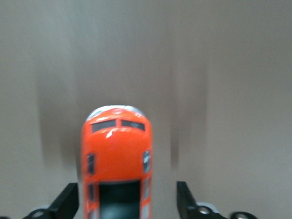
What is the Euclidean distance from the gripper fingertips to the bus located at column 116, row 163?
50 mm
